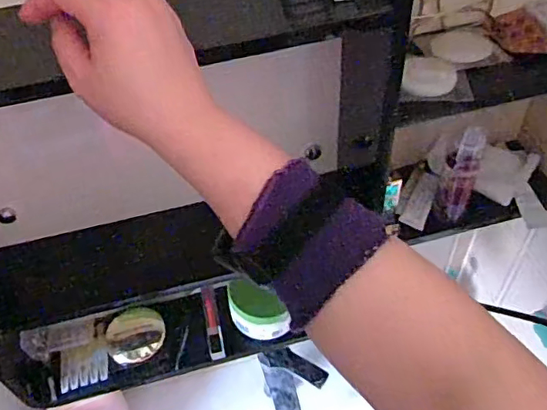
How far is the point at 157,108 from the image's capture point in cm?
33.1

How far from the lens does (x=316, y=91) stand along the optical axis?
0.604 meters

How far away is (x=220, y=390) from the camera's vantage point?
1021 millimetres

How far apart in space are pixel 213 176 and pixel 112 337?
0.473 metres

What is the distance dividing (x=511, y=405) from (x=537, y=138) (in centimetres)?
46.5

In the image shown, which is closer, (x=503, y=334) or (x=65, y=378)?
(x=503, y=334)

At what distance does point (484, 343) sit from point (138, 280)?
529 millimetres

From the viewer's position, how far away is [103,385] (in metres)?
0.705

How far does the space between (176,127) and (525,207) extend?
1.472 ft

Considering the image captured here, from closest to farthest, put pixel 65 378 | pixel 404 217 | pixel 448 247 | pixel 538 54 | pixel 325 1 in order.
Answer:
pixel 325 1
pixel 538 54
pixel 404 217
pixel 65 378
pixel 448 247

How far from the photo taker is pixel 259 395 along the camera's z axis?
1.042 m

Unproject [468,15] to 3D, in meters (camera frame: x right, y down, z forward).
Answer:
(0.184, -0.178, 0.524)

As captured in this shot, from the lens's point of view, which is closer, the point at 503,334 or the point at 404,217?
the point at 503,334

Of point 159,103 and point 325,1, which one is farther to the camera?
point 325,1

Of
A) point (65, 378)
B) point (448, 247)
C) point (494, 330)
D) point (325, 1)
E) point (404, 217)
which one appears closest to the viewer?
point (494, 330)

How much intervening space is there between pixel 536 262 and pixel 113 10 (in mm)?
613

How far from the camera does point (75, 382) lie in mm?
703

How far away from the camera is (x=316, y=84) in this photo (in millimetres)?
602

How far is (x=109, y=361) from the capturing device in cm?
71.4

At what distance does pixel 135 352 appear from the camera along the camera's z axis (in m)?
0.747

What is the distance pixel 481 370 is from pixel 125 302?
54.1cm

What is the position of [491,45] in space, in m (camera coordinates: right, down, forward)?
(0.203, -0.148, 0.517)

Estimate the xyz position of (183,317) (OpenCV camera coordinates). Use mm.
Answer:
(-118, 149, 733)
